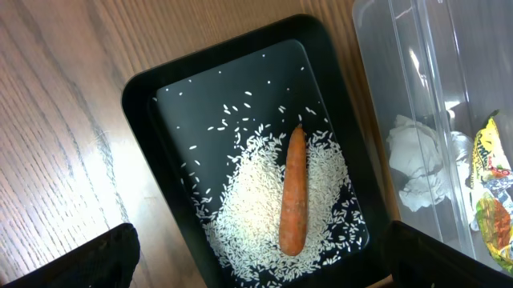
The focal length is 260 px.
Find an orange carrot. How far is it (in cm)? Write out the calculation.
Location: (294, 192)
Edges: (291, 255), (299, 124)
Size in the image = √((299 − 291)² + (255 − 124)²) = 131 px
Real size ≈ 13.3 cm
Depth = focal length × real size / size in the image = 260 × 13.3 / 131 = 26.4 cm
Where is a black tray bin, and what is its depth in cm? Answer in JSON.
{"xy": [145, 96], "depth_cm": 24.3}
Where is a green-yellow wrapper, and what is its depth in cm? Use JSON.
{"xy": [489, 184], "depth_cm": 26.4}
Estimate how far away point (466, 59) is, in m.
0.296
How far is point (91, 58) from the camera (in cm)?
24.1
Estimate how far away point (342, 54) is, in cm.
27.3
